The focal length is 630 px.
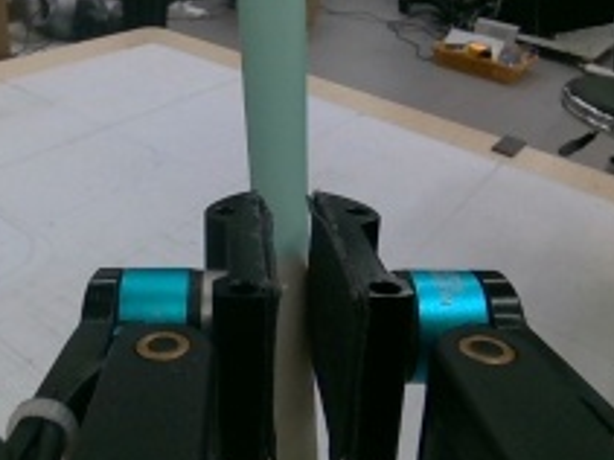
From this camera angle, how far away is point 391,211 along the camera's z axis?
17.23 inches

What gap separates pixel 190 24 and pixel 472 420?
10.094 feet

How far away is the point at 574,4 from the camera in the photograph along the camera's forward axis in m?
0.335

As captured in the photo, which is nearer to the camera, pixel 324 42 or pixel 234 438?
pixel 234 438

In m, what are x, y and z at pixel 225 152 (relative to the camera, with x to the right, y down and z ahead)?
(-0.062, -0.058, 0.471)

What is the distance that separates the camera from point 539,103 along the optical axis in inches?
106.28

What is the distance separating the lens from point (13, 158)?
16.22 inches

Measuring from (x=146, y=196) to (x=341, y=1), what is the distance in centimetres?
361.3

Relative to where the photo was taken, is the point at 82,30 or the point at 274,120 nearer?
the point at 274,120

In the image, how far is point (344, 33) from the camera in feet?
10.397

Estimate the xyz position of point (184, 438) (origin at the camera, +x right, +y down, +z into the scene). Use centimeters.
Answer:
(-1.1, 1.9, 5.6)

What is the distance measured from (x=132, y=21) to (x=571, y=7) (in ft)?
4.267

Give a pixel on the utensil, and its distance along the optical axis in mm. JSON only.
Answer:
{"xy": [269, 45], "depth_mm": 114}

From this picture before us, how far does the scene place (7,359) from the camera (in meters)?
0.267

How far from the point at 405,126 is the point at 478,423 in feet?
1.838

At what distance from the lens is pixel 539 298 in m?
0.380

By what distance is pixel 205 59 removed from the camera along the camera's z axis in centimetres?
64.5

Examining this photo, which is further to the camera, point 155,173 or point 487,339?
point 155,173
